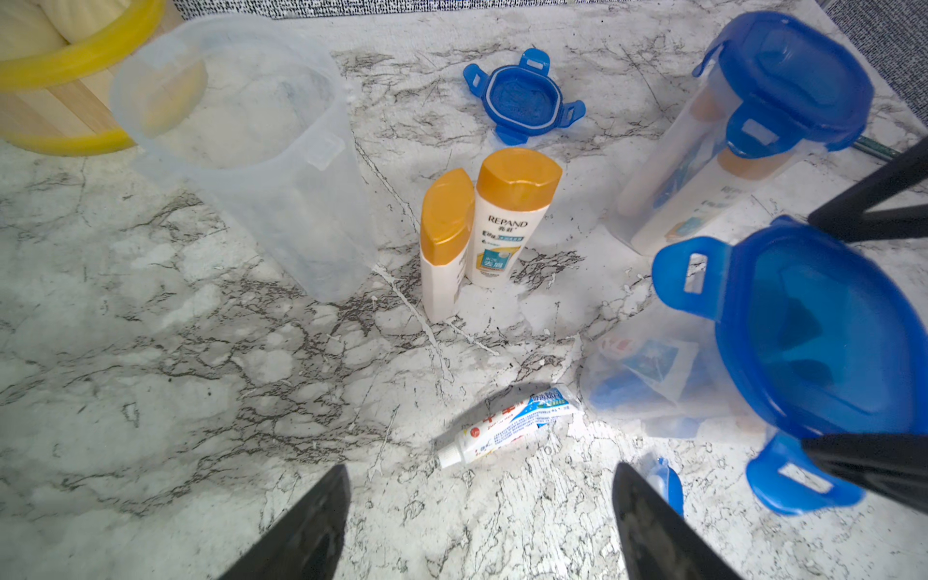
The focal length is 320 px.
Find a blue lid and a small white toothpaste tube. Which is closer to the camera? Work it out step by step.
Blue lid: at (800, 83), depth ~ 16.8 cm
Small white toothpaste tube: at (520, 419), depth ~ 21.8 cm
Compare the depths: 16.8 < 21.8
Answer: blue lid
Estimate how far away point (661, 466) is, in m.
0.226
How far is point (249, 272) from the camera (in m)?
0.234
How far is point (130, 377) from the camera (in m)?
0.202
